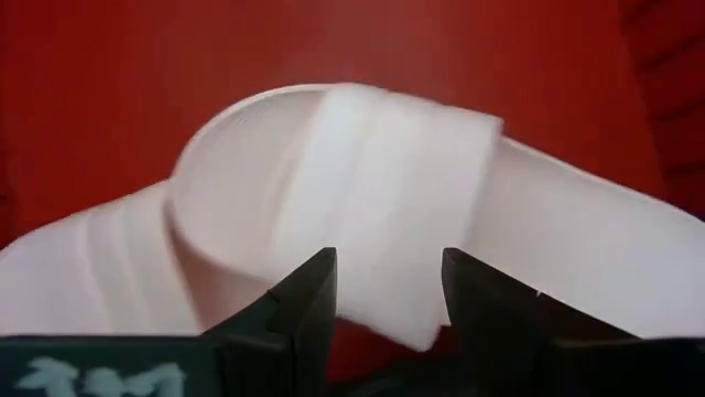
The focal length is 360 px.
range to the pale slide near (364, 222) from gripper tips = 2.9 centimetres
